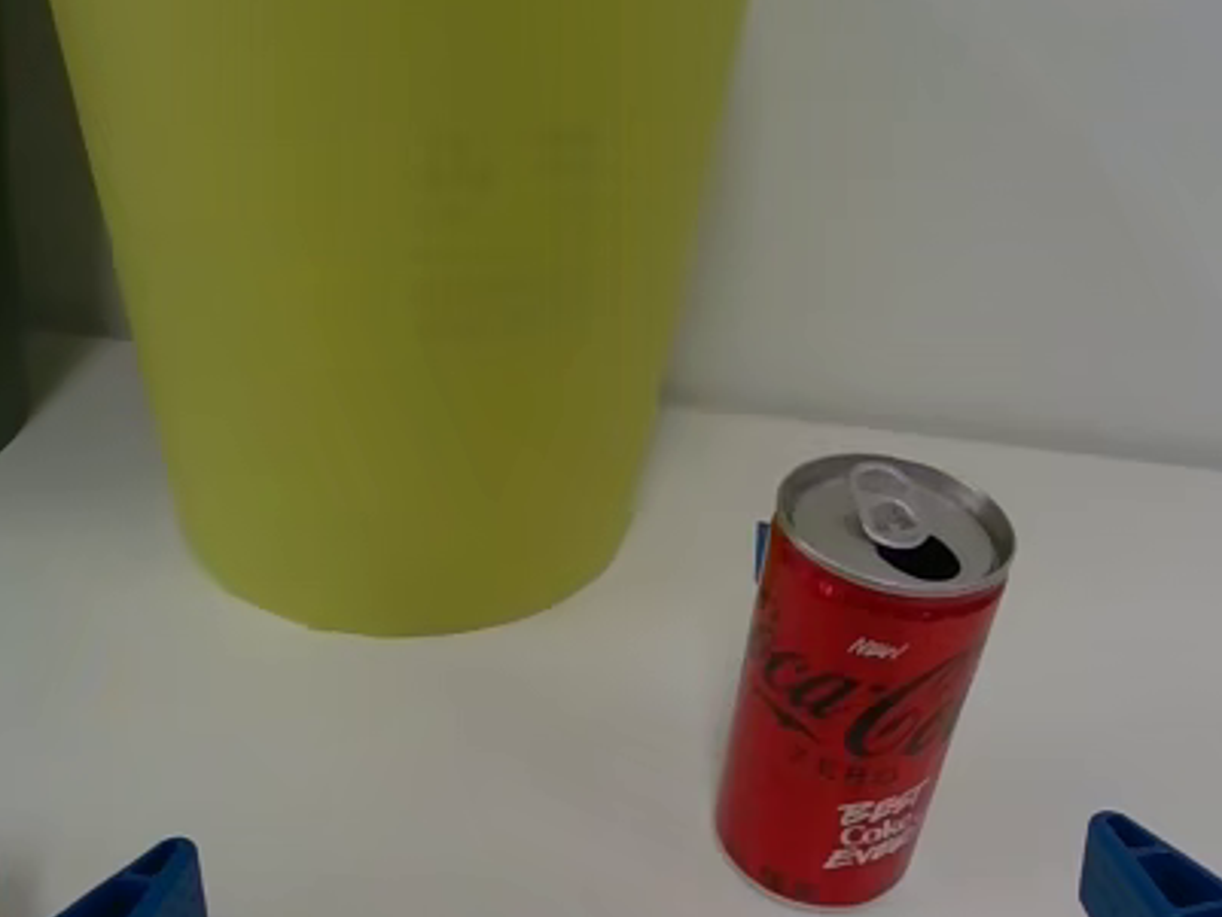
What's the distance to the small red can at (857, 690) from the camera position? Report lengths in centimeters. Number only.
25.5
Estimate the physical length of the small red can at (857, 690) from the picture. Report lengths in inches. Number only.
4.4
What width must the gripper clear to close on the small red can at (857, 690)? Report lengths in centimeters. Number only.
5.0
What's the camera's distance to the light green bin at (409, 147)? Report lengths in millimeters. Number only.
273
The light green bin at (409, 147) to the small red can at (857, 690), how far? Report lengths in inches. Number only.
6.2
